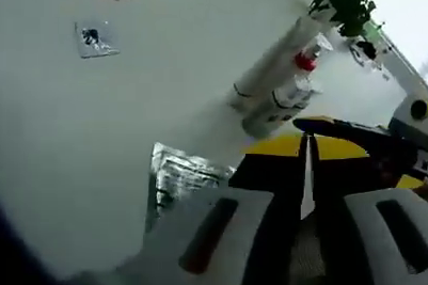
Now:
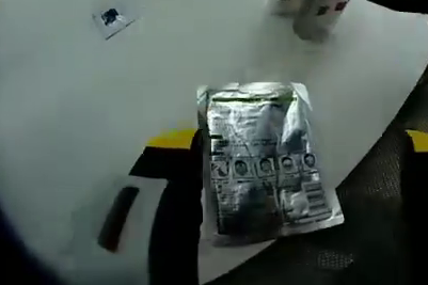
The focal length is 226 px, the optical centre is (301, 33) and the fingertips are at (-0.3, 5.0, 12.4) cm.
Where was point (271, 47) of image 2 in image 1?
[218, 131]
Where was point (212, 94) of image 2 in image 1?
[167, 156]
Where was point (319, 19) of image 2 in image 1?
[267, 124]
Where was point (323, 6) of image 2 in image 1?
[274, 116]
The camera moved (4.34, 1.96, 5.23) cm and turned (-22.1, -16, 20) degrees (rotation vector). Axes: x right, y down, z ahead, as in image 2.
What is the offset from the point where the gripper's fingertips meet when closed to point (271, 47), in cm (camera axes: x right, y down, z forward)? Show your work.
In image 1: (218, 131)
Lens distortion: too large to triangulate
Depth ≈ 27.8 cm
Right of the camera = (x - centre x) · depth / focal length = (271 - 301) · 27.8 / 226 = -3.7 cm
Down from the camera = (y - centre y) · depth / focal length = (47 - 33) · 27.8 / 226 = 1.7 cm
From the fingertips = (right, down, depth) - fingertips = (-3.7, 1.7, 27.8) - (-0.3, 5.0, 12.4) = (-3.4, -3.3, 15.4) cm
Would closing now pinch that exact spot? no
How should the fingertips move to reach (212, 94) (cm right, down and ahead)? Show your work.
In image 1: (167, 156)
Lens distortion: too large to triangulate
Depth ≈ 21.2 cm
Right of the camera ≈ -9.1 cm
Down from the camera ≈ 6.2 cm
From the fingertips = (right, down, depth) - fingertips = (-9.1, 6.2, 21.2) - (-0.3, 5.0, 12.4) = (-8.8, 1.2, 8.8) cm
Would closing now pinch that exact spot? no
